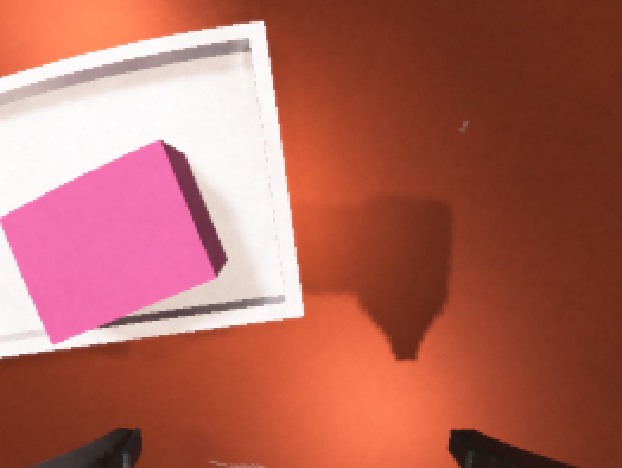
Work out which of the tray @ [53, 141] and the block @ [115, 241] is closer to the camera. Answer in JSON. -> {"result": "block"}
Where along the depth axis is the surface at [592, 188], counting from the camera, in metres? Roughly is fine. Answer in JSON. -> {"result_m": 0.18}
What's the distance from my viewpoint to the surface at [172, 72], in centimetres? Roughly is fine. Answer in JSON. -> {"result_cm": 16}
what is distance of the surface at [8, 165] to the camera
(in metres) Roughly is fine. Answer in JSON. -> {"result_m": 0.16}
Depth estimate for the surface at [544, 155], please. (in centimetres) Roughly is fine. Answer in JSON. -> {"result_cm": 18}
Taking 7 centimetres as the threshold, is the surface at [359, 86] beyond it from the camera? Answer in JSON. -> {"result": true}
